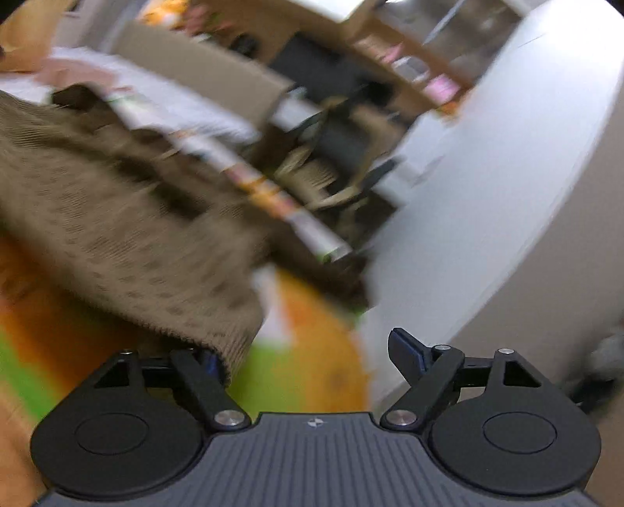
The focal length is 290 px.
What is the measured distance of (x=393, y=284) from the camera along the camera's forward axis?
3.661ft

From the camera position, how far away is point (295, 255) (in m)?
0.354

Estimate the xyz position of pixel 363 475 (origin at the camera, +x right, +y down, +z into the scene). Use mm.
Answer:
(9, 38, 43)

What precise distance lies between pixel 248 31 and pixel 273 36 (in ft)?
0.688

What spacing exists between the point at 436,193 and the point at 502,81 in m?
0.823

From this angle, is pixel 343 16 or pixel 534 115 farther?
pixel 343 16

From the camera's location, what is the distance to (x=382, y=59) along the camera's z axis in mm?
1598

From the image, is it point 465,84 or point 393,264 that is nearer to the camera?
point 393,264

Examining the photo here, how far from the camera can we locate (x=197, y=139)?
1.936 feet

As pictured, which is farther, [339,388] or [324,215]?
[324,215]

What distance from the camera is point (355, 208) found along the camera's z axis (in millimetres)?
1298

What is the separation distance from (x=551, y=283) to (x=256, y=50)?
7.280 ft

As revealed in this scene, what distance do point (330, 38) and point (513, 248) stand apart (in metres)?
1.897

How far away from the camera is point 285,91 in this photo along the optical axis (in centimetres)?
141.6

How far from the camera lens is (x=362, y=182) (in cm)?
120.9

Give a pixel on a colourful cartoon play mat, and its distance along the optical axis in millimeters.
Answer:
(312,343), 283 millimeters

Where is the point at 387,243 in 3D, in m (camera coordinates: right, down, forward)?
(0.371, -0.115, 1.496)

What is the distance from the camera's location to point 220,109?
135.3 cm
